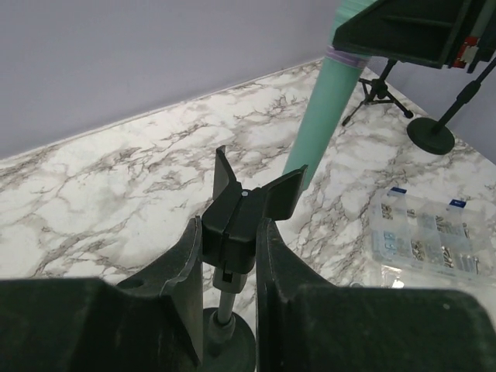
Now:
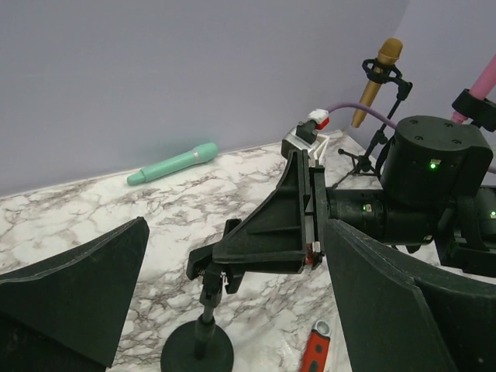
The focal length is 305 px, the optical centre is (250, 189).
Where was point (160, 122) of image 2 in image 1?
[125, 59]
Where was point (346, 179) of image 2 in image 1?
[358, 110]
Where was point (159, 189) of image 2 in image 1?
[140, 147]
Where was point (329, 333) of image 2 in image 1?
hidden
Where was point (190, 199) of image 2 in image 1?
[180, 155]
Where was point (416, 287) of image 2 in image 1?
on the gripper
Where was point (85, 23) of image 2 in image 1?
out of view
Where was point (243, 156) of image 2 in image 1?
[235, 94]
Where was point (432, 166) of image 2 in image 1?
moved
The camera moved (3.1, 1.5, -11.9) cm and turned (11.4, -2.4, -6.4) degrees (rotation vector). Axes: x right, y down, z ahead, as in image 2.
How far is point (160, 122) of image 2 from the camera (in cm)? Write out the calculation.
Match in image 1: (125, 59)
Lens distortion: small
Without the rotation = (125, 59) rotated by (-11.4, 2.4, 6.4) degrees = (158, 116)
Shift in y = 116 - 122 = -6 px, too small to triangulate
Depth by eye ~ 67.5 cm
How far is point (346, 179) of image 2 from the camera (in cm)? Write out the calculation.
Match in image 1: (358, 110)
Lens distortion: small
Without the rotation = (358, 110) rotated by (-11.4, 2.4, 6.4) degrees = (374, 184)
Shift in x = 374 - 346 = 28 px
Pixels from centre = 374 - 250 = 124 px
Depth = (focal length * move right - pixels from centre * move ahead) / shift = (305 * 3.1 - 124 * (-11.9)) / 28 = (945.5 - (-1475.6)) / 28 = 2421.1 / 28 = 86.5 cm
